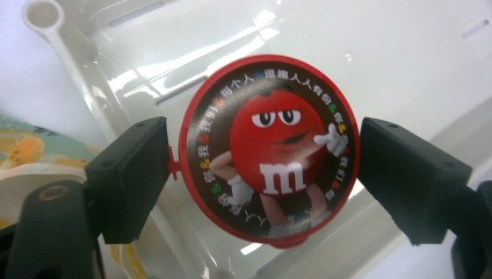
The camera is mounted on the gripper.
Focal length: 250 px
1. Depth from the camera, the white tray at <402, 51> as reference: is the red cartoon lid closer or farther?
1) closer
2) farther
1
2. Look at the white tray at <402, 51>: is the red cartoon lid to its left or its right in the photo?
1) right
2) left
2
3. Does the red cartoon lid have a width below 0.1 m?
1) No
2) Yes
2
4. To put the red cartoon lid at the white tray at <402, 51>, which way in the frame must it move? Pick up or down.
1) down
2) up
2
